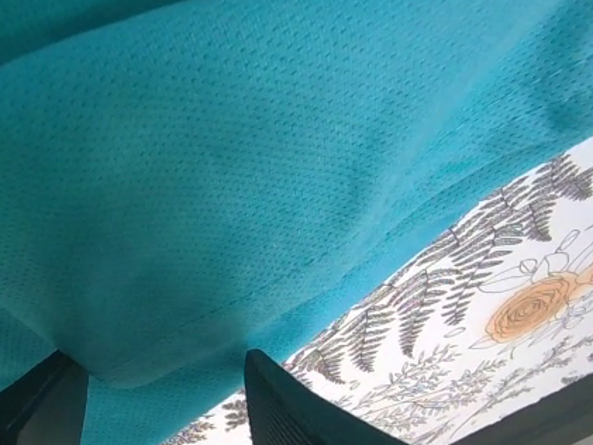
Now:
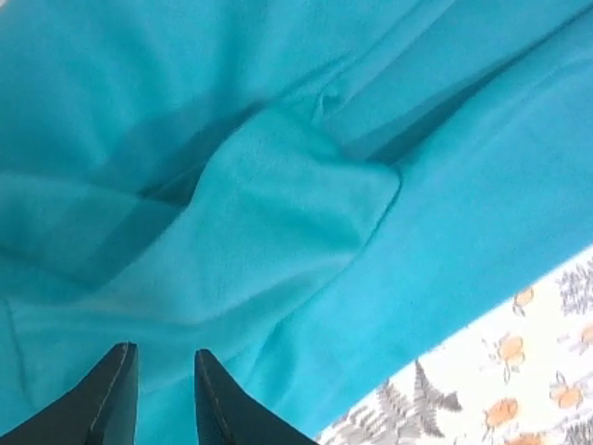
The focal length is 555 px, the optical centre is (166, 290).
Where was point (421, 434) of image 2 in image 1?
[523, 238]
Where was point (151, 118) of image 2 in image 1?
out of view
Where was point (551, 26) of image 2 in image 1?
out of view
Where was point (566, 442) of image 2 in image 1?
out of view
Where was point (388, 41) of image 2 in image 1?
out of view
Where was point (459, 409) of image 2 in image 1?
[588, 195]
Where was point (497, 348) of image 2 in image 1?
out of view
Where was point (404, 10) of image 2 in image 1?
out of view
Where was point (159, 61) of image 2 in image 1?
out of view
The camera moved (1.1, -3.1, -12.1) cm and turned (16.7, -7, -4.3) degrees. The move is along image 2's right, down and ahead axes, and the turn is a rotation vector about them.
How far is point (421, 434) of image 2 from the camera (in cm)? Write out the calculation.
Match in image 1: (523, 238)
Lens distortion: small
Corrected for the turn = (523, 238) rotated by (-16.7, 7, 4.3) degrees = (635, 438)
Parallax in x = 635 - 421 = 214 px
Pixels from centre = 635 - 166 = 469 px
Depth = (focal length * move right - pixels from centre * move ahead) / parallax = (555 * 1.1 - 469 * (-12.1)) / 214 = (610.5 - (-5674.9)) / 214 = 6285.4 / 214 = 29.4 cm
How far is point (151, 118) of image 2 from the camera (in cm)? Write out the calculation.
Match in image 1: out of view, so can't triangulate
Depth: about 18.2 cm
